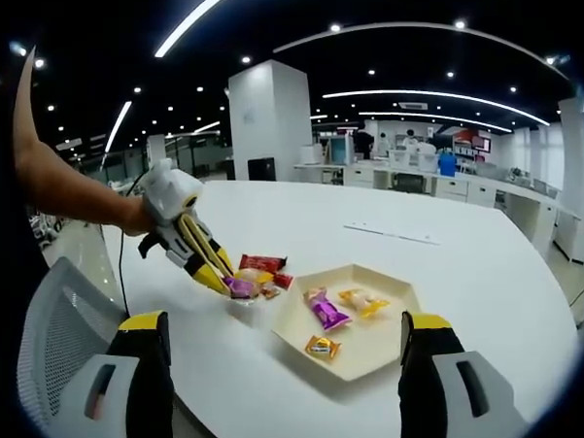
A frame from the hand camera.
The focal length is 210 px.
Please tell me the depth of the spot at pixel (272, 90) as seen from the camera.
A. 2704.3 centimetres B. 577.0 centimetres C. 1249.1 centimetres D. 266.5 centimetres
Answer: D. 266.5 centimetres
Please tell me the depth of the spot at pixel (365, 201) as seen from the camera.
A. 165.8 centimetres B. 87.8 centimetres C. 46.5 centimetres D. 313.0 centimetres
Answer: B. 87.8 centimetres
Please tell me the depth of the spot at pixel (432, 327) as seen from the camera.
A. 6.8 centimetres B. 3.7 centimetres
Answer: A. 6.8 centimetres
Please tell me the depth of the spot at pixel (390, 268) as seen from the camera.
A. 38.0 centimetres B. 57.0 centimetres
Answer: A. 38.0 centimetres
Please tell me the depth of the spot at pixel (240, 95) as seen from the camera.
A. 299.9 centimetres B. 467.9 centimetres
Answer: A. 299.9 centimetres
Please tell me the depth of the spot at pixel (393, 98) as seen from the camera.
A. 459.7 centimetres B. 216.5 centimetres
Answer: A. 459.7 centimetres
